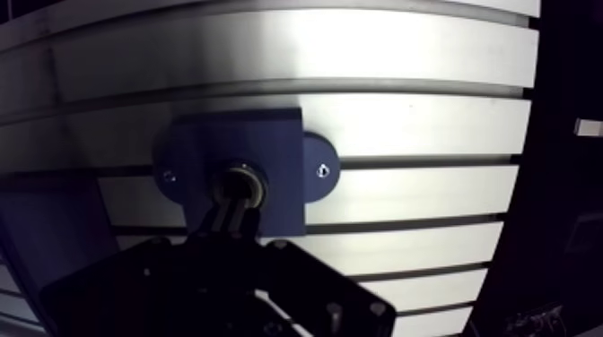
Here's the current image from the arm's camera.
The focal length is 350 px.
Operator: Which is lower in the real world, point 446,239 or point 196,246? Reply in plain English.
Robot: Of point 446,239 and point 196,246, point 446,239 is lower.
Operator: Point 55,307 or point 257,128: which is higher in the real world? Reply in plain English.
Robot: The one that's higher is point 55,307.
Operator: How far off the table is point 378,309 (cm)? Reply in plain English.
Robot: Point 378,309 is 13.1 centimeters above the table.
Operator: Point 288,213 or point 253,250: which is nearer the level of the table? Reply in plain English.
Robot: The one that's lower is point 288,213.
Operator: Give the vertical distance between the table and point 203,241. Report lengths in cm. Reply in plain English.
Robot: Point 203,241 is 9.3 centimeters above the table.
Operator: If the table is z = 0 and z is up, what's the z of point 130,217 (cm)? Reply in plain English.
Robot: Measured up from the table, point 130,217 is at 0.0 centimeters.
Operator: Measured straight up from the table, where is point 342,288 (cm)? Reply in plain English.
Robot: Relative to the table, the height of point 342,288 is 11.9 centimeters.
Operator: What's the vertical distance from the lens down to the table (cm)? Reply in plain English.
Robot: The lens's height over the table is 19.7 centimeters.
